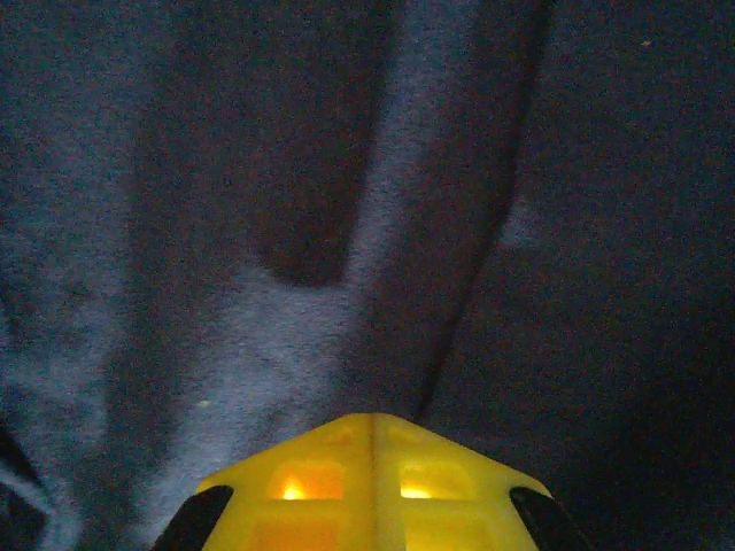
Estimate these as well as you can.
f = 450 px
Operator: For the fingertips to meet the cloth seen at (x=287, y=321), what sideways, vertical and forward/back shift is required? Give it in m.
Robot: left: 0.019 m, up: 0.016 m, forward: 0.019 m
